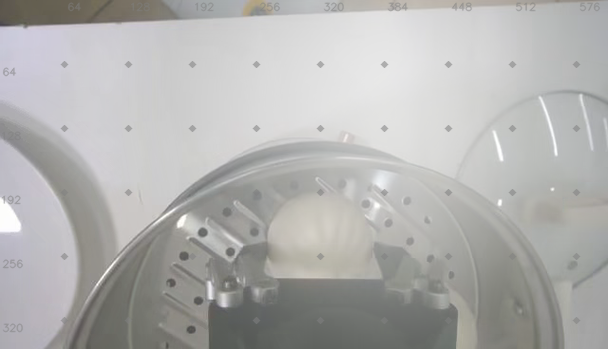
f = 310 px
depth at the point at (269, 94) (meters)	0.353
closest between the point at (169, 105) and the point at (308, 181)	point at (308, 181)
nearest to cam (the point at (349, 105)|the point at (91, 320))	point at (91, 320)
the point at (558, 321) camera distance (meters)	0.190
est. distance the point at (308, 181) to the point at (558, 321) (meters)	0.180
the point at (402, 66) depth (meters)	0.371
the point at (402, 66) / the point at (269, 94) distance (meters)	0.163
